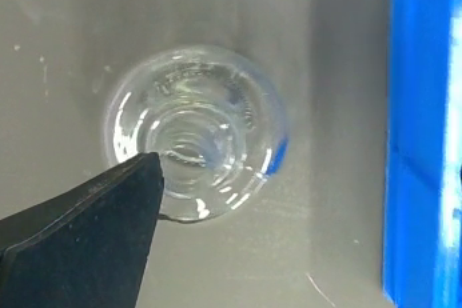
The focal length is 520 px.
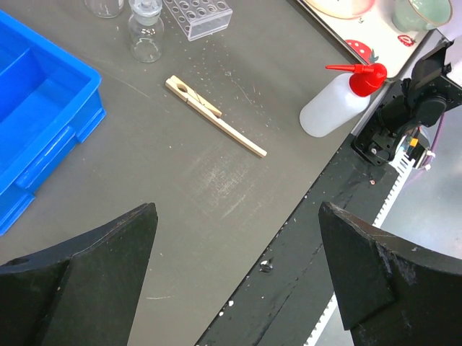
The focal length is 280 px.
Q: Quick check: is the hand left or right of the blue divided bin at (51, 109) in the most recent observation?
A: Right.
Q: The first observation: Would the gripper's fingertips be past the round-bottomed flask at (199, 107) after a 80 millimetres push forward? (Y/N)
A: Y.
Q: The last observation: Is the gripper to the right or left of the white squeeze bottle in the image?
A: Left.
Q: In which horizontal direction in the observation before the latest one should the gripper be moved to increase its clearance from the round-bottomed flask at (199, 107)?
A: Right.
